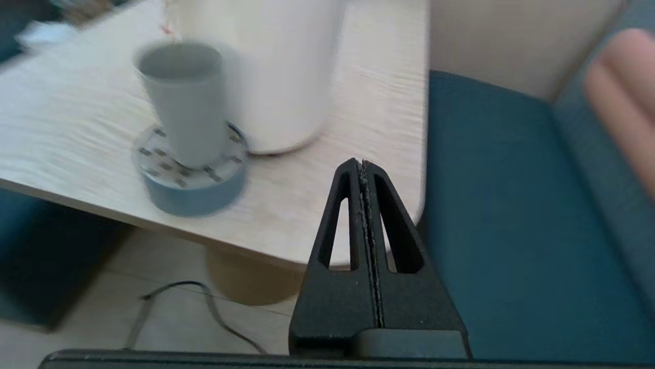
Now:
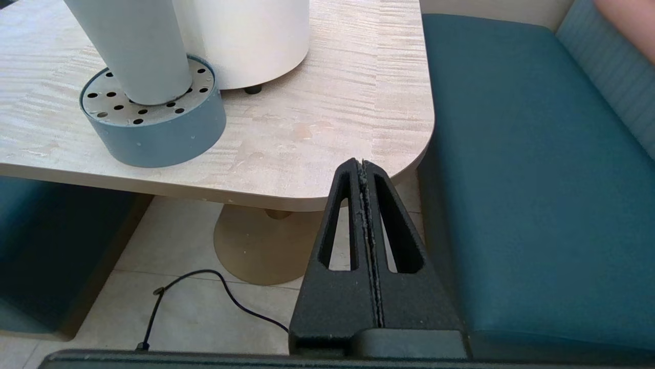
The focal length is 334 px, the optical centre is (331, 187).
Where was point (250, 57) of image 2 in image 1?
[277, 131]
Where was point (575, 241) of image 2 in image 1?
[536, 311]
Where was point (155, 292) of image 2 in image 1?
[140, 297]
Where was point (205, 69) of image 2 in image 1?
[238, 137]
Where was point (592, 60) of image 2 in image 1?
[576, 140]
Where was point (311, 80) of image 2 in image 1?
[324, 150]
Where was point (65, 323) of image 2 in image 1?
[51, 317]
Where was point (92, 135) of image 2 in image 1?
[134, 178]
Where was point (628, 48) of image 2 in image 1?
[606, 137]
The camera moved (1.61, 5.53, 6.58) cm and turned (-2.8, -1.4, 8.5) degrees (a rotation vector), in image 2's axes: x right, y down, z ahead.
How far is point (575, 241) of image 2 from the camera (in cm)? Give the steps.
In image 1: (536, 311)
Lens distortion: small
Without the rotation = (536, 311) rotated by (2.8, 1.4, -8.5) degrees = (559, 263)
Shift in y = 263 - 241 = 22 px
Pixels from centre = 263 - 187 = 76 px
Depth = (focal length × move down - pixels from centre × move ahead) / shift = (334 × 5.53 - 76 × 6.58) / 22 = (1847.02 - 500.08) / 22 = 1346.94 / 22 = 61.2 cm
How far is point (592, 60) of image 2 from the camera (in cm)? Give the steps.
In image 1: (576, 140)
Lens distortion: small
Without the rotation = (576, 140) rotated by (2.8, 1.4, -8.5) degrees = (580, 85)
Shift in y = 85 - 60 = 25 px
Pixels from centre = 85 - 187 = -102 px
Depth = (focal length × move down - pixels from centre × move ahead) / shift = (334 × 5.53 - (-102) × 6.58) / 25 = (1847.02 - (-671.16)) / 25 = 2518.18 / 25 = 100.7 cm
